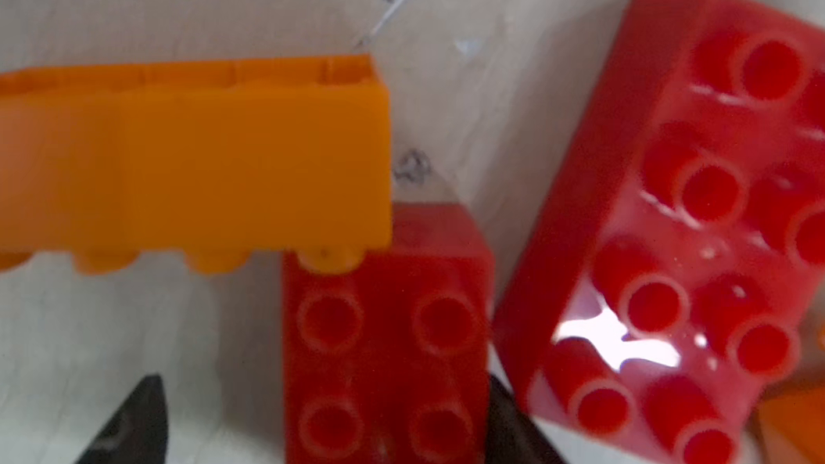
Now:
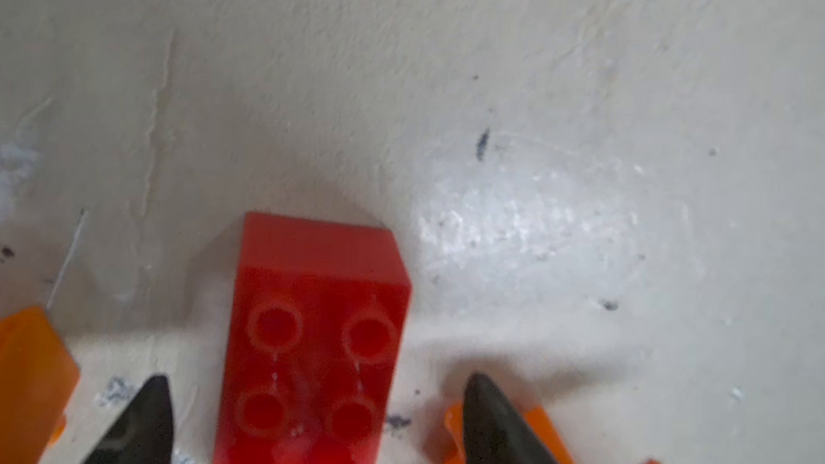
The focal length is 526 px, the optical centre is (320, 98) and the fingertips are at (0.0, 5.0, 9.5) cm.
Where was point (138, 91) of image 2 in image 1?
out of view
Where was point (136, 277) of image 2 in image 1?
[490, 26]
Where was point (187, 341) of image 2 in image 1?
[518, 130]
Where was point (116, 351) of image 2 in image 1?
[429, 117]
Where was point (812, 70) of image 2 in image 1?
out of view
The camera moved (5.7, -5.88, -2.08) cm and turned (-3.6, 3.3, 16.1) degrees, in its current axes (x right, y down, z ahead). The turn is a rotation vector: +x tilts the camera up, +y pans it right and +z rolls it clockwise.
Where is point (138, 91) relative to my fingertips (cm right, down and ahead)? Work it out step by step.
Same point in image 1: out of view, so can't triangulate
Estimated depth ≈ 10.1 cm
Right of the camera = (x − centre x) × depth ÷ focal length = (138 − 320) × 10.1 ÷ 526 = -3.5 cm
Down from the camera = (y − centre y) × depth ÷ focal length = (91 − 98) × 10.1 ÷ 526 = -0.1 cm
From the fingertips = (right, down, depth) − fingertips = (-3.5, -0.1, 10.1) − (0.0, 5.0, 9.5) = (-3.5, -5.1, 0.6) cm
Is that point where the fingertips would close? no
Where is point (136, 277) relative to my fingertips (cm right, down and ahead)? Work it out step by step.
Same point in image 1: (490, 26)
Lens distortion: small
Without the rotation = (490, 26) rotated by (3.6, -3.3, -16.1) degrees = (429, -46)
Disparity in y = -46 − 277 = -323 px
Pixels from centre = -46 − 98 = -144 px
Depth = (focal length × move down − pixels from centre × move ahead) ÷ disparity = (526 × (-5.88) − (-144) × (-2.08)) ÷ (-323) = (-3092.88 − 299.52) ÷ (-323) = -3392.4 ÷ (-323) = 10.5 cm
Right of the camera ≈ -3.7 cm
Down from the camera ≈ 3.3 cm
From the fingertips = (right, down, depth) − fingertips = (-3.7, 3.3, 10.5) − (0.0, 5.0, 9.5) = (-3.7, -1.7, 1.0) cm
Is that point where the fingertips would close? no
